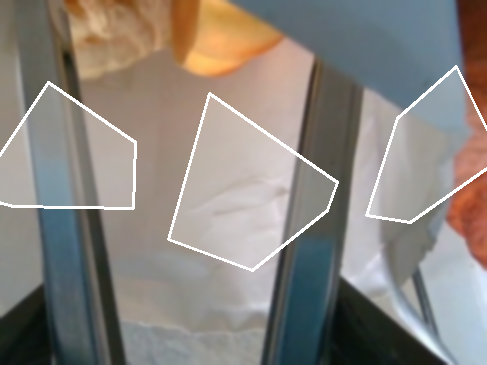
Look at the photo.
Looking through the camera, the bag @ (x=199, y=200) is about 25 cm away.
